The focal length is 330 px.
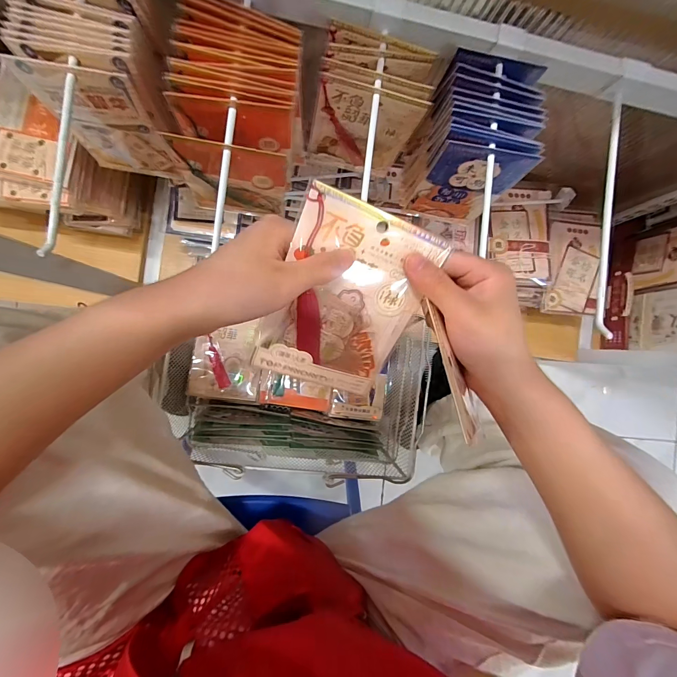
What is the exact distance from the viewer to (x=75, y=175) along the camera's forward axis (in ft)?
1.333

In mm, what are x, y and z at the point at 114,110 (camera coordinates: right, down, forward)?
(-201, -205, 294)

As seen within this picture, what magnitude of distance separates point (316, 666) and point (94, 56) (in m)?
0.463

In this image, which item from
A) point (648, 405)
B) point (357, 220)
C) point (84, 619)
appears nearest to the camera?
point (357, 220)

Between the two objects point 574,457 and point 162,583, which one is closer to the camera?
point 574,457

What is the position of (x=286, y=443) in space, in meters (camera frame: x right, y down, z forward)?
(-0.080, 0.160, 0.502)

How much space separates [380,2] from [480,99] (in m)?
0.117

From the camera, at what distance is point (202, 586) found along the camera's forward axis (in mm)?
328

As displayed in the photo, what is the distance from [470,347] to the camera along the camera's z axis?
8.35 inches

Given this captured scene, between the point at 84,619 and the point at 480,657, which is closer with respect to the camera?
the point at 84,619

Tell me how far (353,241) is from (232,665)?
27.1cm

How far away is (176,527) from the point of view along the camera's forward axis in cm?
32.0

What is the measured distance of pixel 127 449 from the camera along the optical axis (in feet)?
0.961

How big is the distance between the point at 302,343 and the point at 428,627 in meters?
0.290

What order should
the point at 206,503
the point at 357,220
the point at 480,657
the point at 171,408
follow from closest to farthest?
1. the point at 357,220
2. the point at 480,657
3. the point at 206,503
4. the point at 171,408

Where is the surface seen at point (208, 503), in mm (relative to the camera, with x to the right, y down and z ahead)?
(-147, 186, 369)

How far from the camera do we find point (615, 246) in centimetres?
65.8

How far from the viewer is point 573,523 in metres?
0.227

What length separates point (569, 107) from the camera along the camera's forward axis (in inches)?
22.13

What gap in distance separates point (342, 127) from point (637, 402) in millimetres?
952

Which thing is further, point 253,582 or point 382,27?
point 253,582

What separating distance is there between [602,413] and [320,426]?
78.2 centimetres

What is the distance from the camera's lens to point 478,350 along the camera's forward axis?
0.210 meters
